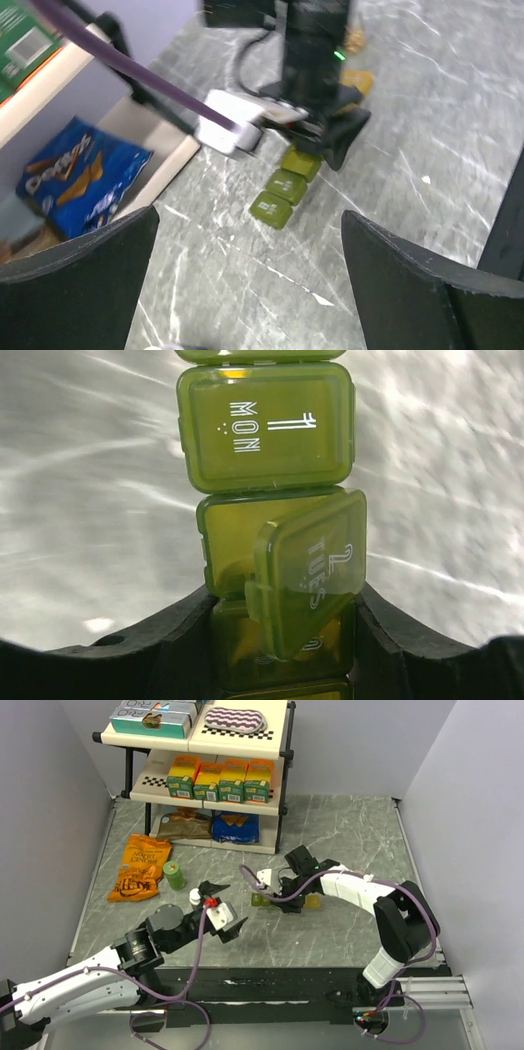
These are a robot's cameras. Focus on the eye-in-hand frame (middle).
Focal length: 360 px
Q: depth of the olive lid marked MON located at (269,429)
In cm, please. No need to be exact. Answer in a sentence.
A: The distance from the camera to the olive lid marked MON located at (269,429) is 8 cm.
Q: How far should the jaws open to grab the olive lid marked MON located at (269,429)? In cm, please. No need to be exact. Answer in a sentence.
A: The olive lid marked MON located at (269,429) has a width of 3 cm.
